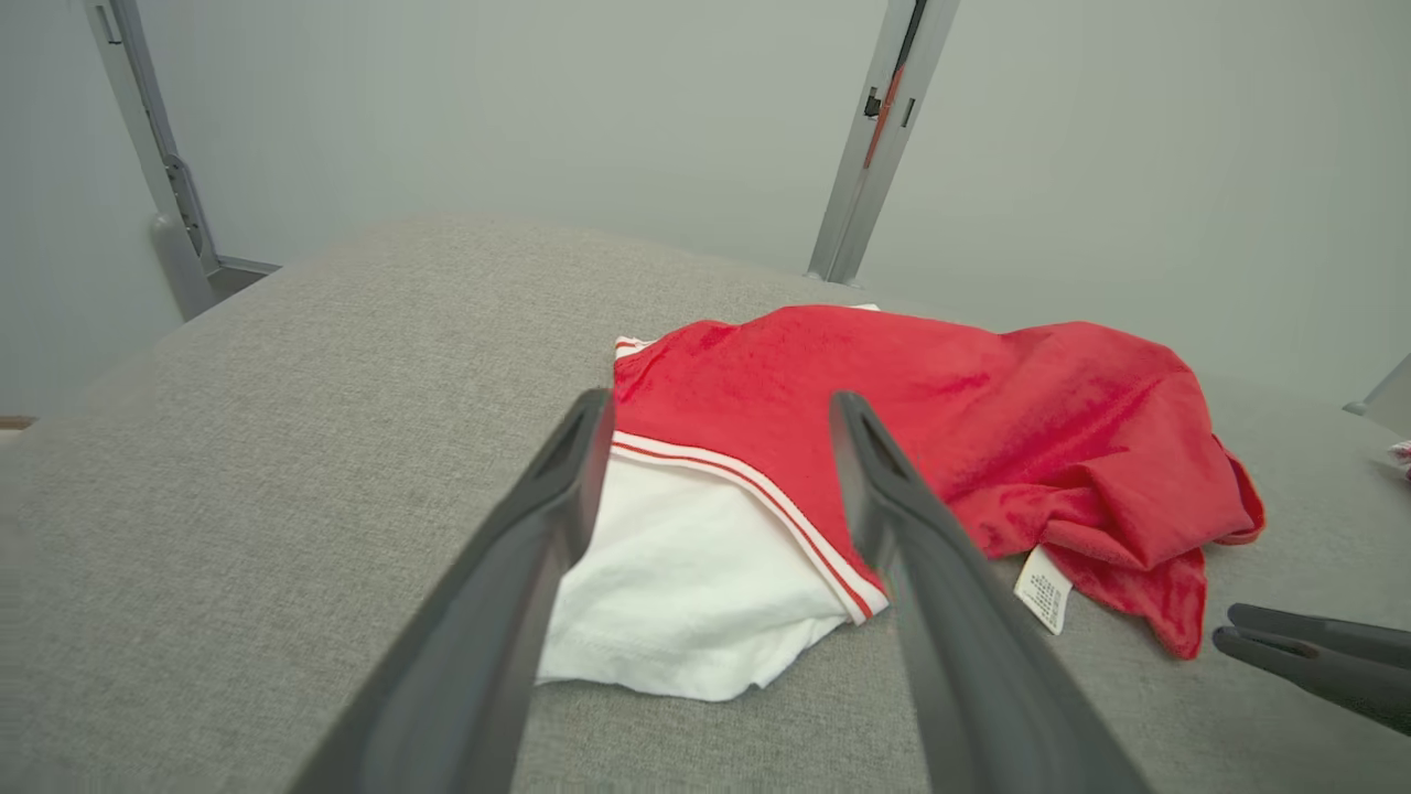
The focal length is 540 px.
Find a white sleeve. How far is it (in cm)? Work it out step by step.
Pixel: (684, 575)
Edge pixels: (682, 697), (733, 481)
Apparent size = √((733 − 682)² + (697 − 481)²) = 222 px
Physical size ≈ 8.4 cm
Depth = focal length × physical size ÷ apparent size = 540 × 8.4 ÷ 222 = 20.4 cm
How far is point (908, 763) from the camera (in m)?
0.191
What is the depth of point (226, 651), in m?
0.183
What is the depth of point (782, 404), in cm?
28.5
